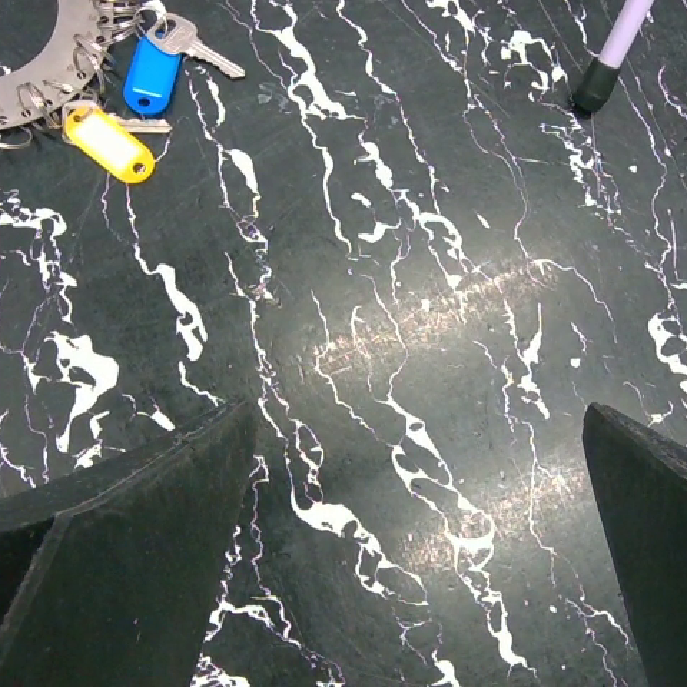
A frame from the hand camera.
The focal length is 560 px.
Euclidean distance the tiny blue-headed key at x=148, y=85 to the yellow key at x=90, y=129: 0.037 meters
estimated width of the yellow key at x=90, y=129: 0.021 meters
the tiny blue-headed key at x=148, y=85 span across: 0.022 meters
est. length of the yellow key at x=90, y=129: 0.051 meters
